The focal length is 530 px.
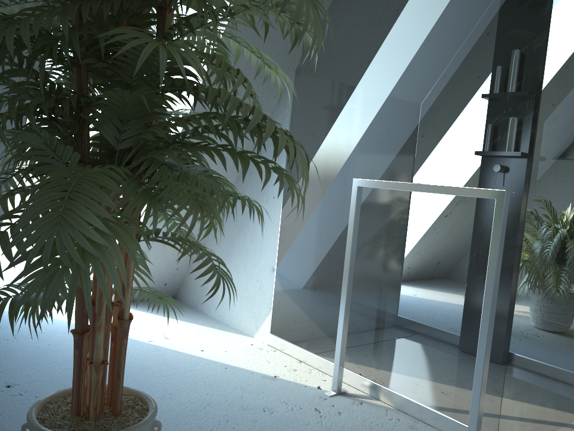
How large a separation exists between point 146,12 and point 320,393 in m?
1.53

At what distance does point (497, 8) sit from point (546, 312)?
1.54 m

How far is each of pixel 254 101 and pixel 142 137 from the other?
23 centimetres

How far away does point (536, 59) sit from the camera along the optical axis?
1.64 m

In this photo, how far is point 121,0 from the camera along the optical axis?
1078mm

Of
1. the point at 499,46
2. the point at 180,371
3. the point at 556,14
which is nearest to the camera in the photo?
the point at 499,46

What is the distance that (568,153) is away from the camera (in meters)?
2.52

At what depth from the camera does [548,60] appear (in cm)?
262

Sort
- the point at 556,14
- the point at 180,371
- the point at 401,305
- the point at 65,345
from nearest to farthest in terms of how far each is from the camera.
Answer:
the point at 401,305, the point at 180,371, the point at 65,345, the point at 556,14

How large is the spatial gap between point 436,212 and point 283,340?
105cm

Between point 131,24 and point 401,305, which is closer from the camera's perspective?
point 131,24

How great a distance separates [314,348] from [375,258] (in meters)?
0.55

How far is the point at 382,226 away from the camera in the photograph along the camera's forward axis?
2102 millimetres

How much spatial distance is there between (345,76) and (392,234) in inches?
28.8

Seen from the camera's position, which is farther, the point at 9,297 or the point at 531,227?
the point at 531,227

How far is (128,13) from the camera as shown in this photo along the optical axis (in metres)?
1.12

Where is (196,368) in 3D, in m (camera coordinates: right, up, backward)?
(-0.38, -0.65, -2.24)

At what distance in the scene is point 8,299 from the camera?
110cm

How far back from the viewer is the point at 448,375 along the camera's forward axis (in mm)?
1849

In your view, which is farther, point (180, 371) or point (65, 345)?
point (65, 345)

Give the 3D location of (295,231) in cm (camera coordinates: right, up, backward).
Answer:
(4, -8, -252)

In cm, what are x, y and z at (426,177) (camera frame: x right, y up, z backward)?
(52, 14, -195)

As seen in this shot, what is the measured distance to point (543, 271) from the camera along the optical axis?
102 inches
